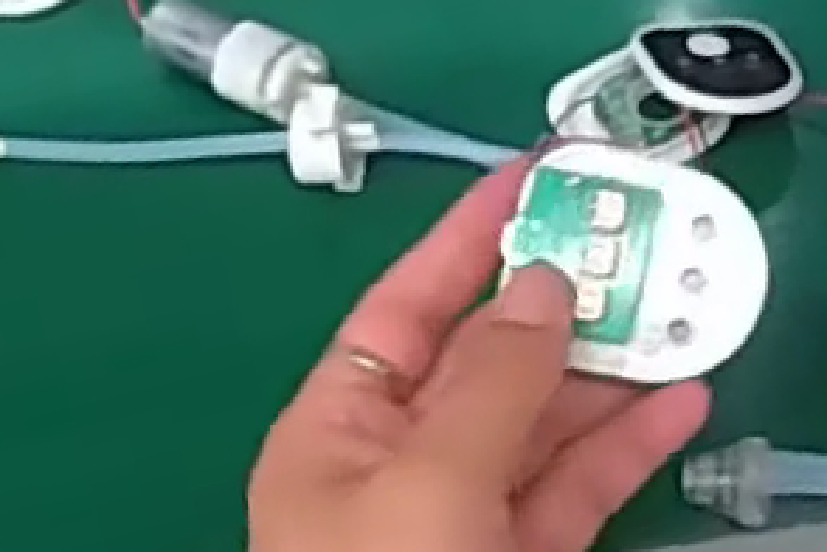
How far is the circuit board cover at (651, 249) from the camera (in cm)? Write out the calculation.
Endpoints: (500, 266), (769, 266)
Real size ≈ 6.0 cm
Size in pixels = 769 - 500 = 269 px
Focal length ≈ 1670 px
Distance from the camera = focal length * real size / size in pixels = 1670 * 6.0 / 269 = 37.2 cm
